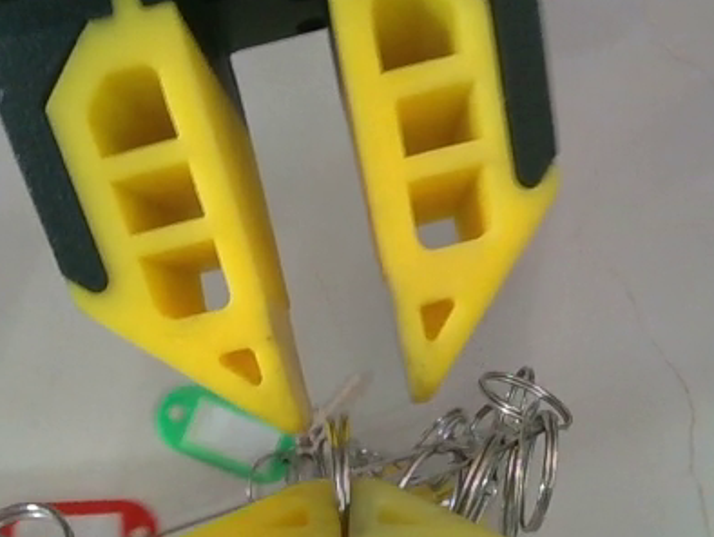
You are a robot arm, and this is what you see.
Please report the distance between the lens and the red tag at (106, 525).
Approx. 8 inches

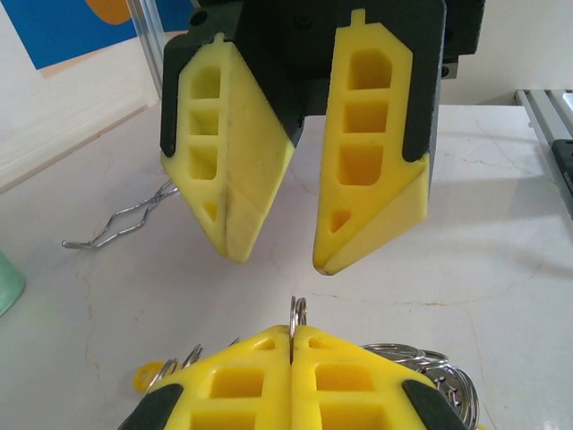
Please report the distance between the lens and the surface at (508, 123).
Approx. 20 inches

